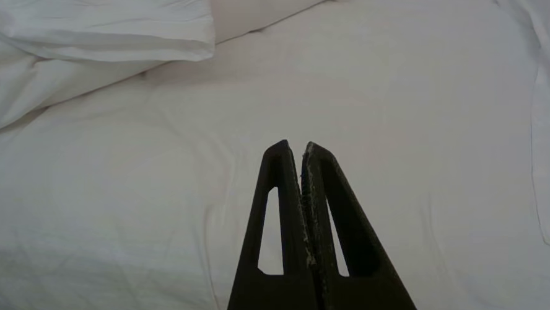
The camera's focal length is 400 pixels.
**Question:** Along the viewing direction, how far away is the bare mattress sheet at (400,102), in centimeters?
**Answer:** 44.4 centimeters

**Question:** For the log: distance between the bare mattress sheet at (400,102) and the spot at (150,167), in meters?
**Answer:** 0.273 meters

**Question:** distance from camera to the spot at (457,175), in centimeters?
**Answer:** 36.3 centimeters

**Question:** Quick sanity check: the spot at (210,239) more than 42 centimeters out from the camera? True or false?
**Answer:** false

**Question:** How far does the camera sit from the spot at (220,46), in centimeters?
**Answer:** 55.3 centimeters

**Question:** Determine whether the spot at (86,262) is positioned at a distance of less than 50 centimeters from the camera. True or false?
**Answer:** true

